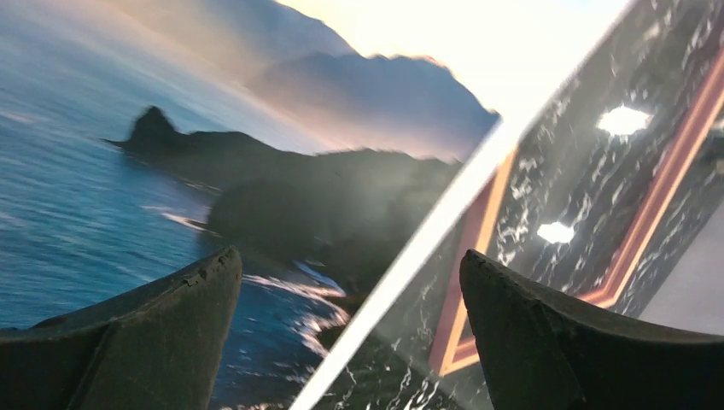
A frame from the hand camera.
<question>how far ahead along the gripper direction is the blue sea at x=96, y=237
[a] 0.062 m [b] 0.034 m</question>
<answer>b</answer>
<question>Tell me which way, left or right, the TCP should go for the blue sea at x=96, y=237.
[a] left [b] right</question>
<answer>a</answer>
